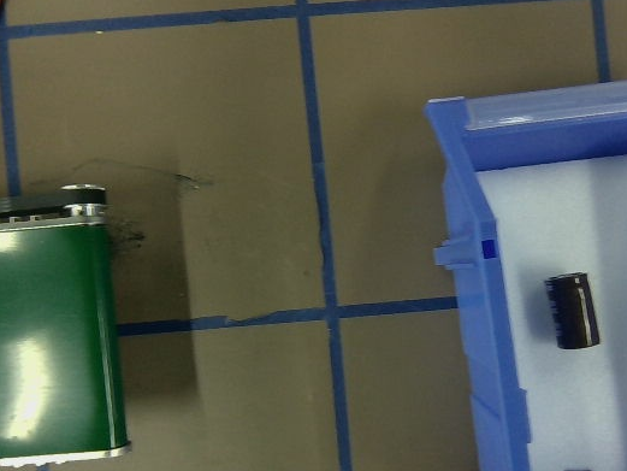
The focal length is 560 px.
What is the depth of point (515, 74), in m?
0.441
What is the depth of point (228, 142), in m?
0.435
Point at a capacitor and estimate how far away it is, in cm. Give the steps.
Location: (569, 294)
Edges: (565, 275), (580, 348)
Apparent size = sqrt((580 - 565)^2 + (348 - 275)^2) = 75 px
Actual size ≈ 5.3 cm
Depth = focal length * actual size / apparent size = 560 * 5.3 / 75 = 39.6 cm
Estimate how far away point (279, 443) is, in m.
0.440
